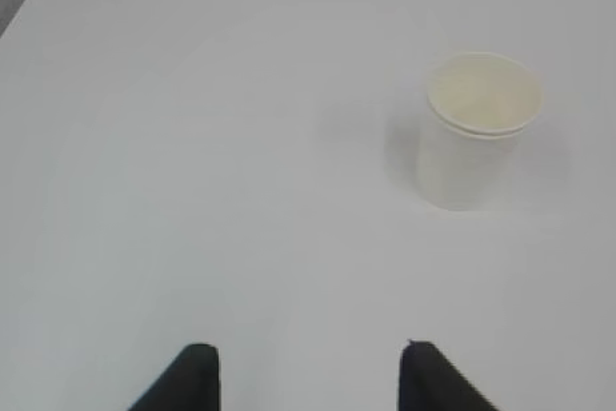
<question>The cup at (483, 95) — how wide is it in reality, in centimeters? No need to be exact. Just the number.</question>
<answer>6</answer>
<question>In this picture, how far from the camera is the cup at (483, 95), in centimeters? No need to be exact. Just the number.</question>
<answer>45</answer>
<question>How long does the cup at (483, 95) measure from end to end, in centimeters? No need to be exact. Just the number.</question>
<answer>10</answer>
